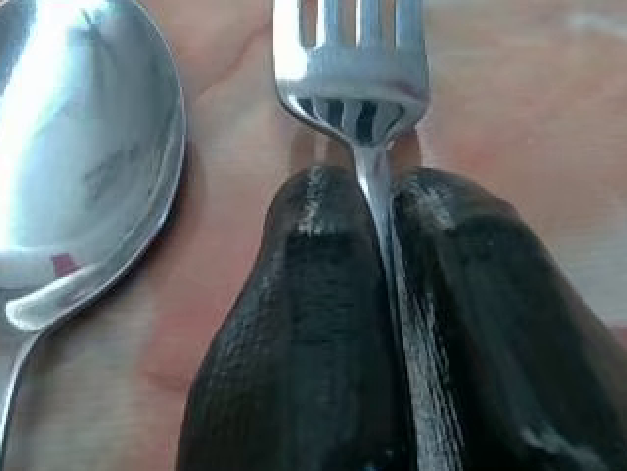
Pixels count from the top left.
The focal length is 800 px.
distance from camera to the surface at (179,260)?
112 mm
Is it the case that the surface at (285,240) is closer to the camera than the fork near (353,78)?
Yes
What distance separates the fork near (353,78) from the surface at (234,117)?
21 mm
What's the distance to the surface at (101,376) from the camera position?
104 mm
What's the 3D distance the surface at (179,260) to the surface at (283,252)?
39 mm
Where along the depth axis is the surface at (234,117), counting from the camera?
134 mm
